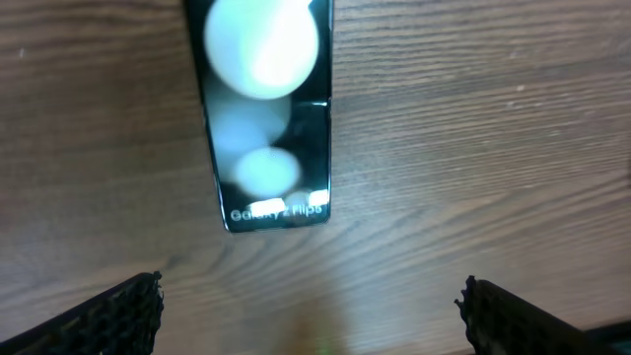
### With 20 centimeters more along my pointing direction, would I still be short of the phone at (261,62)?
No

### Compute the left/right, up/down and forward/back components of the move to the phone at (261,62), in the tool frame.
Left by 2.8 centimeters, up by 5.3 centimeters and forward by 10.4 centimeters

